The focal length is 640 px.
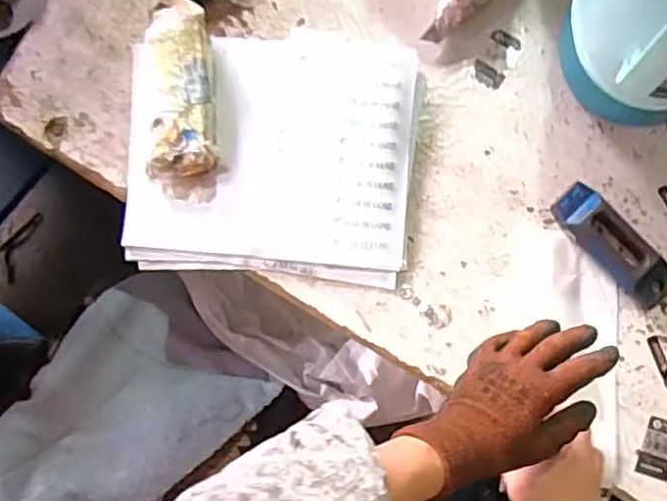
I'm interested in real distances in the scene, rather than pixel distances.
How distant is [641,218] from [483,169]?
0.522 ft

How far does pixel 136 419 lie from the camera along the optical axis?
753 millimetres

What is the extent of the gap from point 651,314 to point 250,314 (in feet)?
1.532

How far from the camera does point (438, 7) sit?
0.628 meters

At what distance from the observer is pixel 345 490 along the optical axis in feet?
1.077

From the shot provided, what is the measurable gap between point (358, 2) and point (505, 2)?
0.142 meters

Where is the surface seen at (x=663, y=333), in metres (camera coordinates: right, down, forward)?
(0.316, 0.079, 0.575)

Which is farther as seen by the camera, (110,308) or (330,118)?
(110,308)

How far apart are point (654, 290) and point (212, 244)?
0.415 m

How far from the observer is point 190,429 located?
2.504 feet

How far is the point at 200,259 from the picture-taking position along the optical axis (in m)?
0.610

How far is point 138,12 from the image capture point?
65.8cm

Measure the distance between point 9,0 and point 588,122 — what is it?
570 mm

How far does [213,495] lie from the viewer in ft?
1.019

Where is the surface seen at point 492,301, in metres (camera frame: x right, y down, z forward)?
(0.152, 0.049, 0.593)

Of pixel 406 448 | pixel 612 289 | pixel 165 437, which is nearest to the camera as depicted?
pixel 406 448

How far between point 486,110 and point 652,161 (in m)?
0.169

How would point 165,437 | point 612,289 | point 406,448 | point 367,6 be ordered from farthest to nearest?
1. point 165,437
2. point 367,6
3. point 612,289
4. point 406,448

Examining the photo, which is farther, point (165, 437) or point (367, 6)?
point (165, 437)

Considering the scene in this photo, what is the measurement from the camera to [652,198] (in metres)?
0.597

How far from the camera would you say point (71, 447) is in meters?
0.747

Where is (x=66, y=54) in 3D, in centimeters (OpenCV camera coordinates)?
(-24.1, -17.5, 65.3)

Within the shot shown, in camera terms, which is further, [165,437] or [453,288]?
[165,437]
